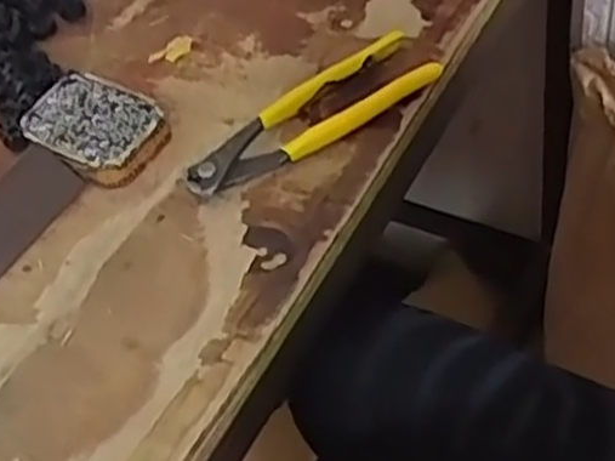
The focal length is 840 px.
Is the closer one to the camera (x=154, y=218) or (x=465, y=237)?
(x=154, y=218)

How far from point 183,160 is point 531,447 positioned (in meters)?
0.260

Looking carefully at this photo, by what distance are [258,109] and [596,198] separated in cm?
38.8

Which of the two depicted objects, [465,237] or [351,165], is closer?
[351,165]

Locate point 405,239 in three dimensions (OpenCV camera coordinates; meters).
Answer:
(0.128, 0.012, 1.096)

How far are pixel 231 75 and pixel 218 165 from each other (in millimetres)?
82

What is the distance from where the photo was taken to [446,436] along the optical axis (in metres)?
0.450

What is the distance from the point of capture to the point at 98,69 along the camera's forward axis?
574 millimetres

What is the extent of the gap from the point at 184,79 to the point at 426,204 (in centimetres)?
61.0

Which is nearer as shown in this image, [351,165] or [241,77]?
[351,165]

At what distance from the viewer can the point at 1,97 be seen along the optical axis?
1.832 ft

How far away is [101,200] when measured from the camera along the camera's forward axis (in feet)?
1.656

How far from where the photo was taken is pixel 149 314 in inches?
17.76

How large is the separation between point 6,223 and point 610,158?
497 mm

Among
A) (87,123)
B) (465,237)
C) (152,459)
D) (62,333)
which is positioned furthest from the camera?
(465,237)

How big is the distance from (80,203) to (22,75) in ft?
0.379

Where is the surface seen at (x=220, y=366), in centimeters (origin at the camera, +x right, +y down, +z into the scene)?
(-4.3, 6.8, 42.1)

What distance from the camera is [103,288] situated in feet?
1.530

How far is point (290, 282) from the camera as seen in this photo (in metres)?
0.445

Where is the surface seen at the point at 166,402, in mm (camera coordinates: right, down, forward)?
(-69, 84, 414)

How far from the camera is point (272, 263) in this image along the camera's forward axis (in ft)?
1.486

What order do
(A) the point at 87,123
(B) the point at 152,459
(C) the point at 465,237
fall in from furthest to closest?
(C) the point at 465,237 > (A) the point at 87,123 > (B) the point at 152,459

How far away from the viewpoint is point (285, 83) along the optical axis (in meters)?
0.535
